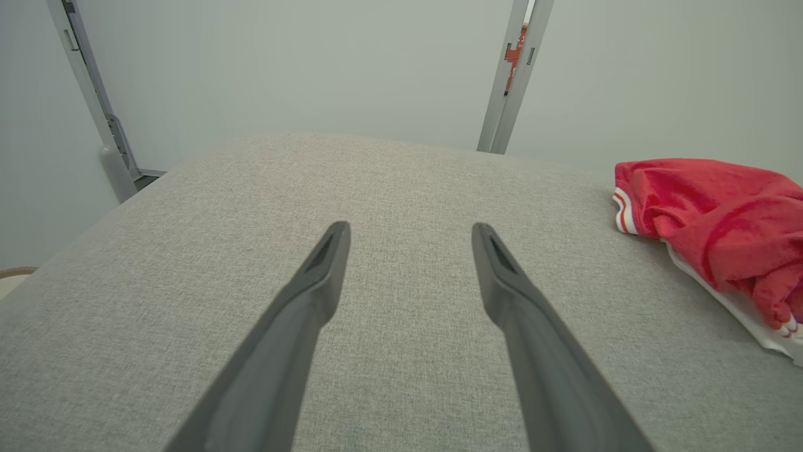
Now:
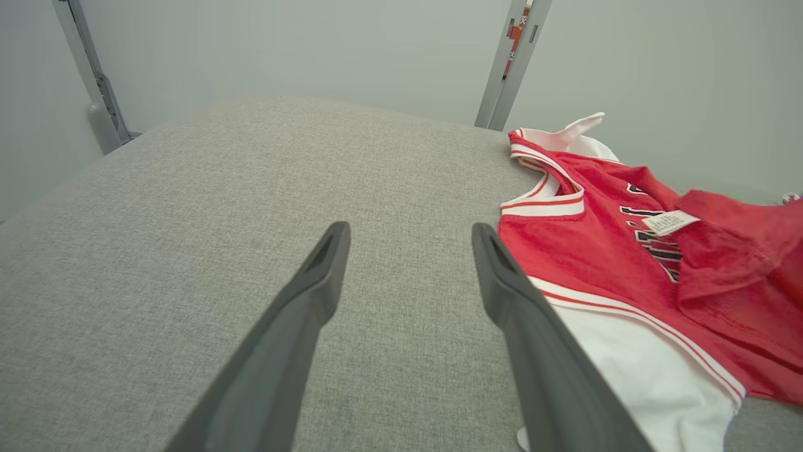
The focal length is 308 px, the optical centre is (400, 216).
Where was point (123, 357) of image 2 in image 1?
[151, 422]
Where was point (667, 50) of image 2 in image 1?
[665, 63]
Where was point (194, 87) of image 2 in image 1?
[202, 123]
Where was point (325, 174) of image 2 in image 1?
[338, 215]
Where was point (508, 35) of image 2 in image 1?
[506, 59]
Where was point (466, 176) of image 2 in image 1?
[477, 208]
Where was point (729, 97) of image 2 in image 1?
[731, 105]
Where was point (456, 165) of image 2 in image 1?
[466, 196]
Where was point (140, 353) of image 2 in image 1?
[168, 417]
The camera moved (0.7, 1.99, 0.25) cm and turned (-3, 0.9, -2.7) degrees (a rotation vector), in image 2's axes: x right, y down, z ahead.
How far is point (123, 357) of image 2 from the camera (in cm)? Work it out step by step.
Same point in image 1: (151, 422)
Lens distortion: too large to triangulate
Estimated depth ≈ 15.3 cm
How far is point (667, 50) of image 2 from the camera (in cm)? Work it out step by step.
Same point in image 1: (665, 63)
Lens distortion: too large to triangulate
Estimated depth ≈ 64.8 cm
